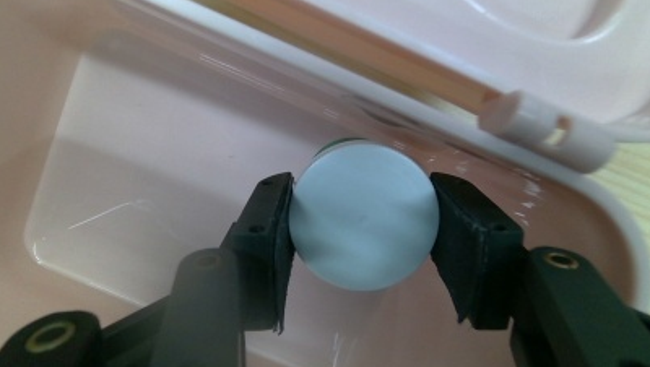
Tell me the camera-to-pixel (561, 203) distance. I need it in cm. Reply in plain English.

Around 7.6 centimetres.

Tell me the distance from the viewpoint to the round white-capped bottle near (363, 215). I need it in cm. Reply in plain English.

9.2 centimetres from the camera.

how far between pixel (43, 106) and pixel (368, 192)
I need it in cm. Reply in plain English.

I get 18.7 centimetres.

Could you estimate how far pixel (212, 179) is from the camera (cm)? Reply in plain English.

About 19.4 centimetres from the camera.

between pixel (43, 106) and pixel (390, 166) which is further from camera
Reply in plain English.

Looks like pixel (43, 106).

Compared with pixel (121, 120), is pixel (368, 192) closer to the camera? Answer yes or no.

yes

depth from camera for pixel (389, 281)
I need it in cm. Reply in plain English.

9.4 centimetres or so.

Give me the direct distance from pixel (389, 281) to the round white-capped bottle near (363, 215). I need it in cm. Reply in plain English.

approx 1.9 centimetres

